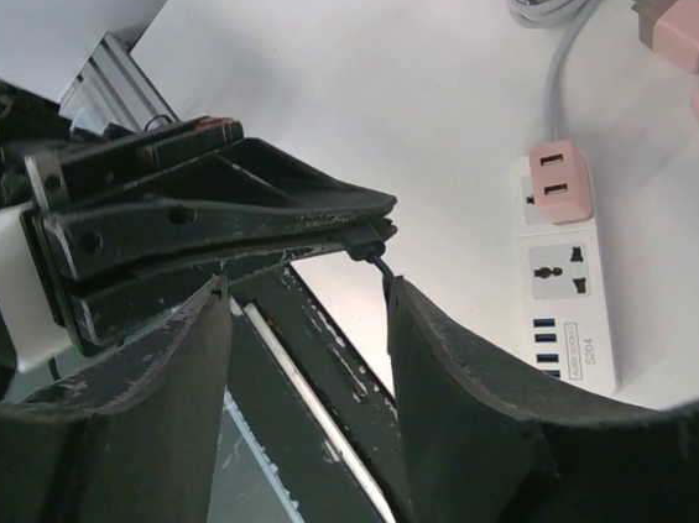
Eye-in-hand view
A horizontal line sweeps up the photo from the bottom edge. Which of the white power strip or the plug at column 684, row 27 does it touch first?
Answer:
the white power strip
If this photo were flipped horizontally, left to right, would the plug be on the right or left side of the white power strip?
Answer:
left
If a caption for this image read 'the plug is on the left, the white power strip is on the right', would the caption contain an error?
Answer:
yes
